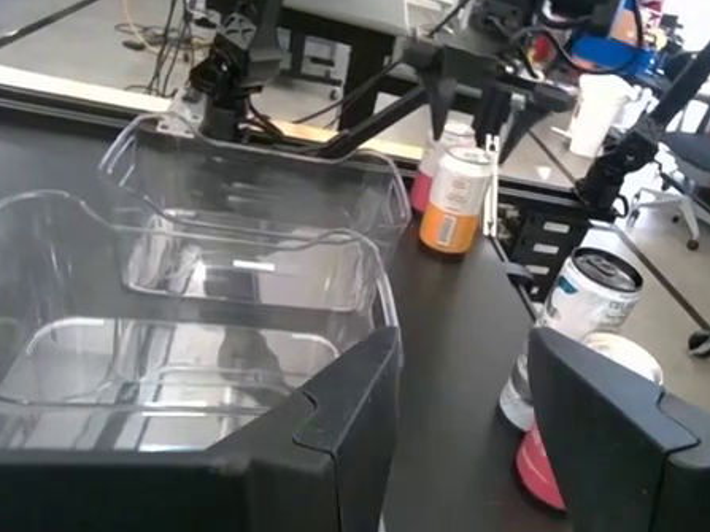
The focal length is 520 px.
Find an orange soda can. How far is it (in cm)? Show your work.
Position in the image: (448, 226)
Endpoints: (442, 251), (471, 148)
Apparent size = √((471 - 442)² + (251 - 148)²) = 107 px
Real size ≈ 13.7 cm
Depth = focal length · real size / apparent size = 520 · 13.7 / 107 = 66.6 cm
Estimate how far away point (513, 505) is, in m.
0.395
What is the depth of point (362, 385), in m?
0.076
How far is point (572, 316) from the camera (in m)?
0.368
